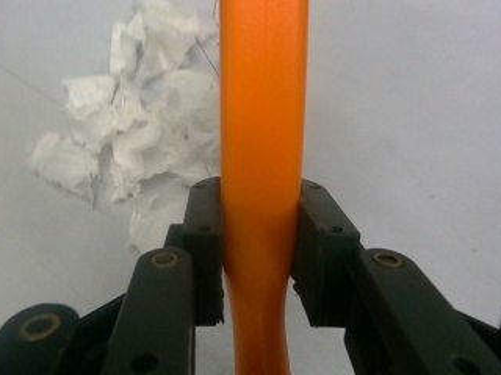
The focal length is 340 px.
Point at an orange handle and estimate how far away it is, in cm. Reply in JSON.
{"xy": [263, 24], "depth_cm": 7.9}
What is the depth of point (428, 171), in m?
0.191
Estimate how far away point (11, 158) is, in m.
0.233
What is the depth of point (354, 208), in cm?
19.4
